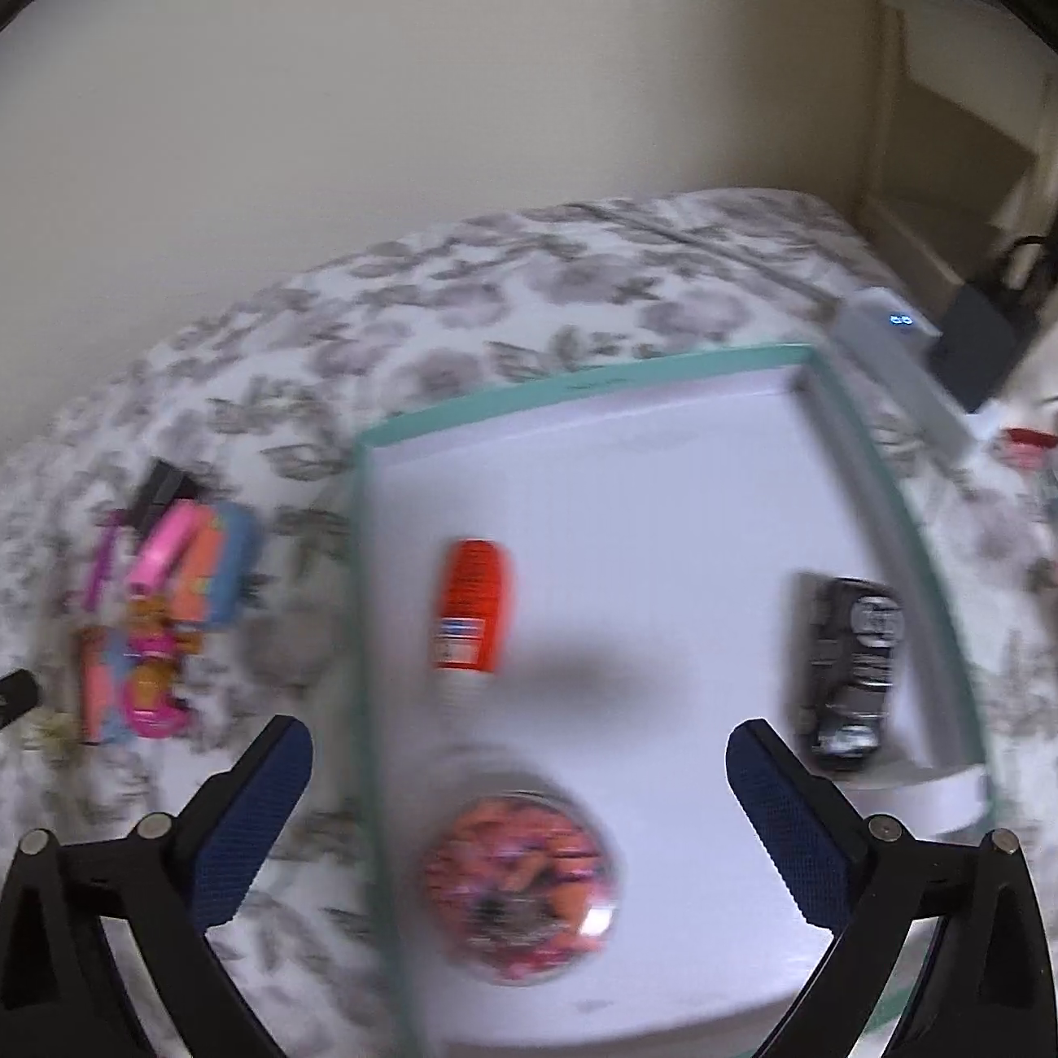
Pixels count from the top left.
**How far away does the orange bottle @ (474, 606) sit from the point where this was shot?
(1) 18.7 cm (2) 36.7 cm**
1

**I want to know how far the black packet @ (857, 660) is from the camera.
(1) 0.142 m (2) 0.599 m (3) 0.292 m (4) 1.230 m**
1

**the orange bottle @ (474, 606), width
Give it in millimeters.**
26 mm

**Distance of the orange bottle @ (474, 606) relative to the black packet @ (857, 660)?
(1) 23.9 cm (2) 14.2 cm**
2

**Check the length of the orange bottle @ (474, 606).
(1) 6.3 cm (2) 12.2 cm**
1

